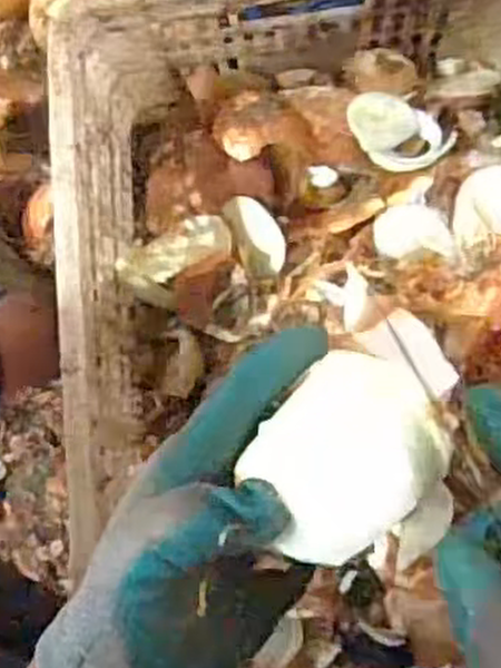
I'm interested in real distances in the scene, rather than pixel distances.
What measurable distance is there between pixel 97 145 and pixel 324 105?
185 millimetres

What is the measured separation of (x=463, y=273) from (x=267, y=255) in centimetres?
18.0

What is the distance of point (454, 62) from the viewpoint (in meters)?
0.747

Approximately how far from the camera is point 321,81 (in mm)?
730

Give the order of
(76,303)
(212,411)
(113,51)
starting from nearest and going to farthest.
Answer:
1. (212,411)
2. (76,303)
3. (113,51)

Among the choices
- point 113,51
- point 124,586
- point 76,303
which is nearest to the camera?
point 124,586

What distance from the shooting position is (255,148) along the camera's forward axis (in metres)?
0.698

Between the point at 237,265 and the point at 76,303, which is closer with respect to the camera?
the point at 76,303

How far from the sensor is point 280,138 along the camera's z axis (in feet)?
2.281

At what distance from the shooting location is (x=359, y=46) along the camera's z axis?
0.698 metres

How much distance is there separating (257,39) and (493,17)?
177 millimetres

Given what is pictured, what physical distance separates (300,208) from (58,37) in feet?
0.772

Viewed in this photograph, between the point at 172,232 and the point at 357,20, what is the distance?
22.4 cm

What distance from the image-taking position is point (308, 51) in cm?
70.5

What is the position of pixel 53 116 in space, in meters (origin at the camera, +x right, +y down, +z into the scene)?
(-0.137, -0.152, 0.597)

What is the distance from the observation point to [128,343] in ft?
2.399

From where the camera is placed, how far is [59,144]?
0.597 m

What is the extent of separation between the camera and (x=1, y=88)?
2.728 ft

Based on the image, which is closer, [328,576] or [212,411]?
[212,411]

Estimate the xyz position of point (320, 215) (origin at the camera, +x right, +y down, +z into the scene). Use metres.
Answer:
(0.055, -0.096, 0.714)

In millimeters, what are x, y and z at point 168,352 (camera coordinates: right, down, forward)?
(-66, 14, 702)
